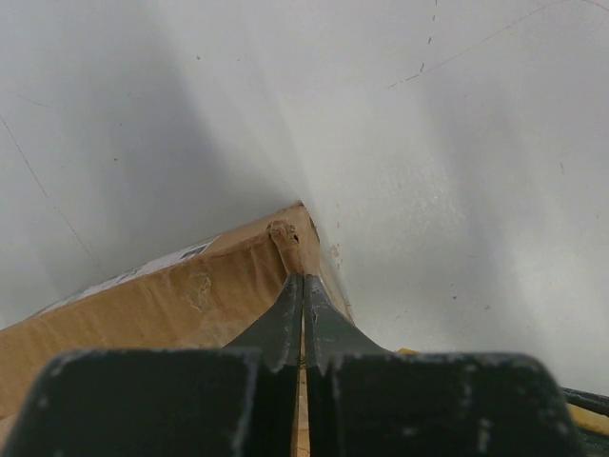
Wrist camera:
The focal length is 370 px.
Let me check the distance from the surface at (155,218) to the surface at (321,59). 17.0 cm
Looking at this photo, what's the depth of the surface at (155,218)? 28.3 cm
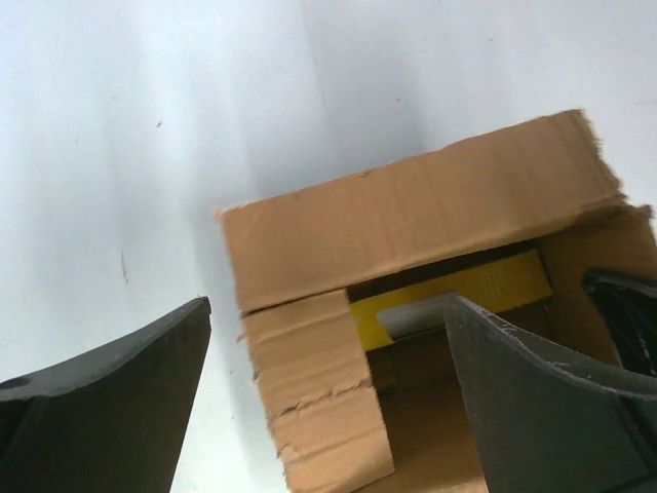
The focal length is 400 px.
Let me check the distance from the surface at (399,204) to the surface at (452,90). 19.1 cm
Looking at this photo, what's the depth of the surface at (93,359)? 8.8 cm
